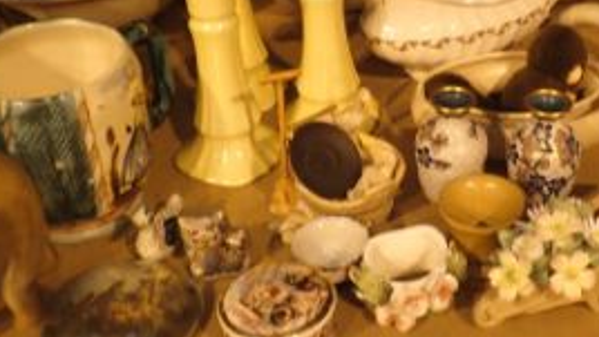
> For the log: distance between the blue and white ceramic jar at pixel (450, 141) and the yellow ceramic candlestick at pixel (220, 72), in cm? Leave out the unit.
17.1
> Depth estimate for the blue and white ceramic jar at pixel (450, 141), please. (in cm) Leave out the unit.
102.7
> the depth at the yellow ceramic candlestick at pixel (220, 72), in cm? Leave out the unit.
105.8
